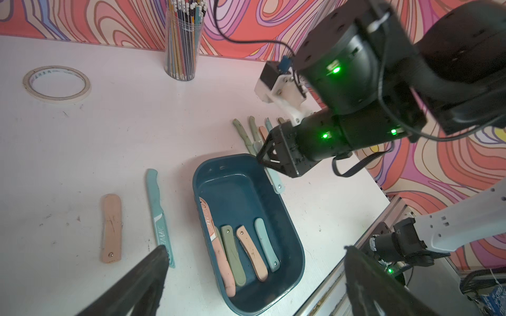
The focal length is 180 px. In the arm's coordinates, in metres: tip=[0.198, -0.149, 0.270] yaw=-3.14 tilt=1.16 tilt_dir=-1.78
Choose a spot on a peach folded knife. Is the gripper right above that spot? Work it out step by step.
Peach folded knife: pixel (111, 226)
Where the gripper would land: (185, 282)
Error right in the picture ≈ -0.126 m
Error up in the picture ≈ 0.064 m
Picture right, in the arm's axes = (cos(yaw), sin(yaw)) = (cos(-3.14), sin(-3.14)) = (-1.000, -0.002)
Picture up, in the arm's axes = (-sin(yaw), cos(yaw)) = (0.002, -1.000)
Move = error right × picture right + error up × picture up = -0.126 × (-1.000, -0.002) + 0.064 × (0.002, -1.000) = (0.126, -0.064) m
Goal = tip + move = (0.198, -0.149) + (0.126, -0.064) = (0.324, -0.213) m
Length of the move = √(0.126² + (-0.064)²) = 0.141 m
Lined up (within 0.02 m)? 0.141 ≥ 0.02, so no
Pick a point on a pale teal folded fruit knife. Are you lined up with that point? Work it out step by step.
Pale teal folded fruit knife: pixel (275, 180)
Where the gripper would land: (185, 282)
Error right in the picture ≈ 0.131 m
Error up in the picture ≈ 0.162 m
Picture right, in the arm's axes = (cos(yaw), sin(yaw)) = (cos(-3.14), sin(-3.14)) = (-1.000, -0.002)
Picture up, in the arm's axes = (-sin(yaw), cos(yaw)) = (0.002, -1.000)
Move = error right × picture right + error up × picture up = 0.131 × (-1.000, -0.002) + 0.162 × (0.002, -1.000) = (-0.131, -0.162) m
Goal = tip + move = (0.198, -0.149) + (-0.131, -0.162) = (0.067, -0.311) m
Length of the move = √((-0.131)² + (-0.162)²) = 0.208 m
Lined up (within 0.02 m)? 0.208 ≥ 0.02, so no
